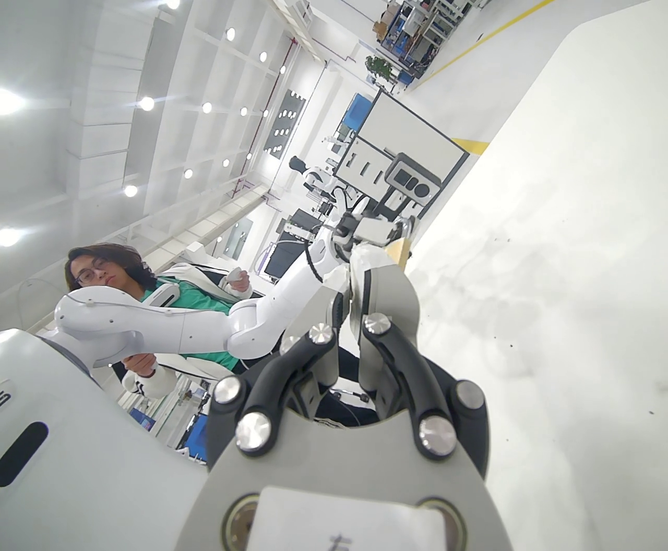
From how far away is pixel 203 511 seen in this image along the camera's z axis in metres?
0.047

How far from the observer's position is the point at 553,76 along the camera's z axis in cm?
37.1

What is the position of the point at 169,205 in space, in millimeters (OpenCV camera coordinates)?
(-3350, -1152, 4805)

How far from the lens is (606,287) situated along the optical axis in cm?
19.3

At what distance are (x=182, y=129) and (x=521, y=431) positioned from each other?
5457mm

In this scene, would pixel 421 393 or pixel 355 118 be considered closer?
pixel 421 393

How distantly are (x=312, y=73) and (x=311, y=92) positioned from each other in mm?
397

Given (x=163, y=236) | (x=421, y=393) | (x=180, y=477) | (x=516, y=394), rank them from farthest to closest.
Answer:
(x=163, y=236), (x=180, y=477), (x=516, y=394), (x=421, y=393)

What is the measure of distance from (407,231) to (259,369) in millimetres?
171

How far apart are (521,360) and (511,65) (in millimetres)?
2890

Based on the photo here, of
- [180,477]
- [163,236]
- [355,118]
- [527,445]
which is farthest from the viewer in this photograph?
[163,236]

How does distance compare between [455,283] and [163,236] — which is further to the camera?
[163,236]

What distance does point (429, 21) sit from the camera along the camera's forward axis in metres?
4.035

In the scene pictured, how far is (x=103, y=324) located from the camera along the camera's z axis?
1.315ft

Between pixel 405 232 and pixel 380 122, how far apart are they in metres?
1.773

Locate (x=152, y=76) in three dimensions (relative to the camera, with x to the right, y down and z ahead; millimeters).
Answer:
(-2586, -2595, 3214)

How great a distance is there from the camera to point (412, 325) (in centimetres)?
9.9

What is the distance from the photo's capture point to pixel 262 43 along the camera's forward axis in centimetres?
476.3

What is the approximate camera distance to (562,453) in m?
0.168

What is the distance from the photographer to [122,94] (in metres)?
2.993

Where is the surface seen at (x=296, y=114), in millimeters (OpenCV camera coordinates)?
(-970, -3513, 5779)

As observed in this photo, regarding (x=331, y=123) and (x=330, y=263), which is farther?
(x=331, y=123)

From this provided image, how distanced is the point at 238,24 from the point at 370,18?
2.395m
